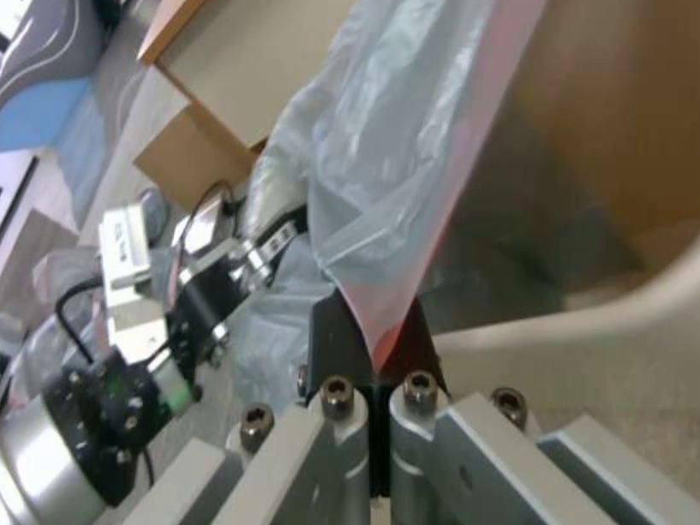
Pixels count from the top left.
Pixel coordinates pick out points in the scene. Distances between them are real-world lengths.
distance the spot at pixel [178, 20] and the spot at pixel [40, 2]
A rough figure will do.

~5.7 metres.

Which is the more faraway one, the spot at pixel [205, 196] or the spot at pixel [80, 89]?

The spot at pixel [80, 89].

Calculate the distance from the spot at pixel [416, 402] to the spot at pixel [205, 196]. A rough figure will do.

~1.3 metres.

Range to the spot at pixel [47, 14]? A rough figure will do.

~4.6 metres.

